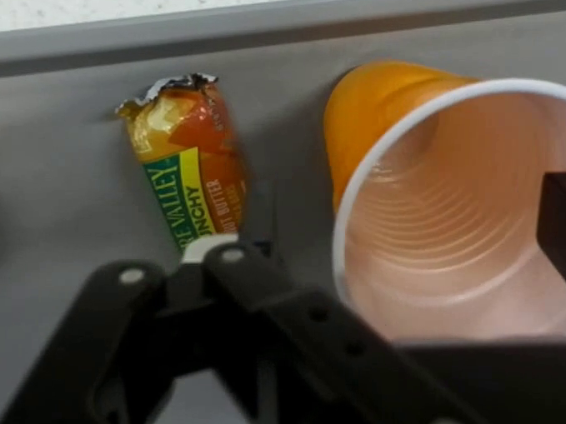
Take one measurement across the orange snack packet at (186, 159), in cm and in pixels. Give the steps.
Real size ≈ 3.9 cm
Opposite edges: (147, 174), (235, 142)
Size in pixels = sqrt((235 - 147)^2 + (174 - 142)^2) = 94 px
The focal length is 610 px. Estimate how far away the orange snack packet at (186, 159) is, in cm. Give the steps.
Distance = focal length * real size / size in pixels = 610 * 3.9 / 94 = 25.3 cm
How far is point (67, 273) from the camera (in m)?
0.287
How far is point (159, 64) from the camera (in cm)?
26.2
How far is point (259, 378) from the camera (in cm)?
10.3
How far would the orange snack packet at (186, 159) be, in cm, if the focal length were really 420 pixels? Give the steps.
Distance = focal length * real size / size in pixels = 420 * 3.9 / 94 = 17.4 cm
